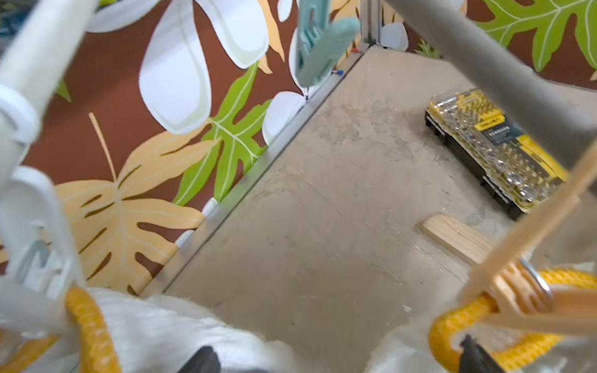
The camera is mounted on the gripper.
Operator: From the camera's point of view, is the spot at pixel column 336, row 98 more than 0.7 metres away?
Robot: no
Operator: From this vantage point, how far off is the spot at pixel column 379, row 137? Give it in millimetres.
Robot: approx. 464 millimetres
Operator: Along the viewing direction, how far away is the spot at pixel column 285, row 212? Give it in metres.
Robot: approx. 0.411 metres
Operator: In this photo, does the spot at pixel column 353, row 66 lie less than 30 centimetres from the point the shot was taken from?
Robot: no
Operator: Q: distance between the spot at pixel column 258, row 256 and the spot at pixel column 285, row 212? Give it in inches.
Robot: approx. 2.3 inches
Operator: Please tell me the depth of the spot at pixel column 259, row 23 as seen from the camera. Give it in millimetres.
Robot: approx. 424 millimetres
